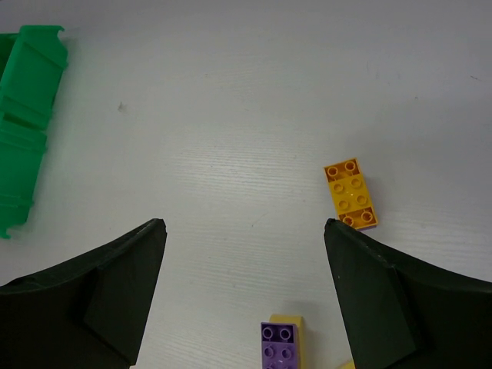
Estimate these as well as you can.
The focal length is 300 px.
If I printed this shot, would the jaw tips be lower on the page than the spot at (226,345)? No.
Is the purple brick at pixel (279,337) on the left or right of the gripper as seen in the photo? The answer is right.
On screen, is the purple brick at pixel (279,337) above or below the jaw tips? The purple brick at pixel (279,337) appears below the jaw tips in the photo.
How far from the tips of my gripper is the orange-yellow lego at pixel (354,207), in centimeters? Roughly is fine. Approximately 15 cm.
